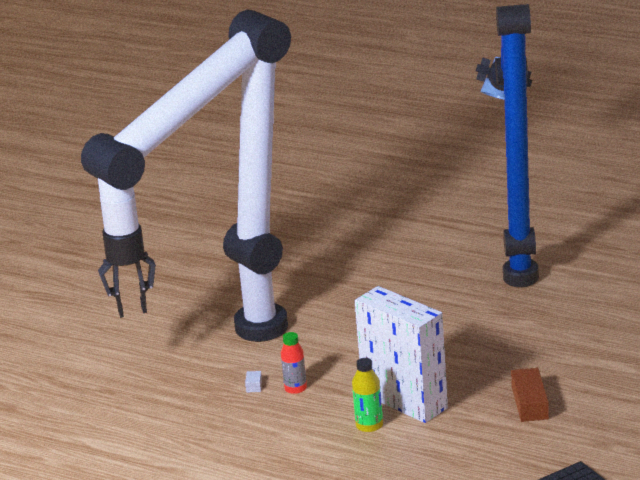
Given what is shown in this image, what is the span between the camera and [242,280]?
4.065 m

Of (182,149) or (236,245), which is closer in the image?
(236,245)

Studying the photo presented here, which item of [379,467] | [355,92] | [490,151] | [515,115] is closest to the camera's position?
[379,467]

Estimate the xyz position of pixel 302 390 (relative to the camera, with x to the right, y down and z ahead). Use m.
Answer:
(-0.034, 0.297, 3.919)

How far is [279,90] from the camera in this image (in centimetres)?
517.4

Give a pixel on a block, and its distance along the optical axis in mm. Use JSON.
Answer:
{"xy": [253, 381], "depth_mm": 3924}

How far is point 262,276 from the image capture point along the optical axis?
4047 millimetres

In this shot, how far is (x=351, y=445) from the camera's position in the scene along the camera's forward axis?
147.49 inches

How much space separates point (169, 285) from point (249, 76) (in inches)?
25.46

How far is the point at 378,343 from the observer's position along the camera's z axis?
149.32 inches

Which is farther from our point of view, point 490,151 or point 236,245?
point 490,151

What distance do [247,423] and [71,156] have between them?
1.316 m

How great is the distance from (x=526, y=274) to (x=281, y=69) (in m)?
1.336

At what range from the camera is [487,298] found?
13.697 ft

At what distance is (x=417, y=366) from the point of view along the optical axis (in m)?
3.736

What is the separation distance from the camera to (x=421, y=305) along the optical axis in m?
3.752

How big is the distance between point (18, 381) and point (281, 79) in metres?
1.481

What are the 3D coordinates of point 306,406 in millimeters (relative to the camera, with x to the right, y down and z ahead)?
(-26, 324, 3874)
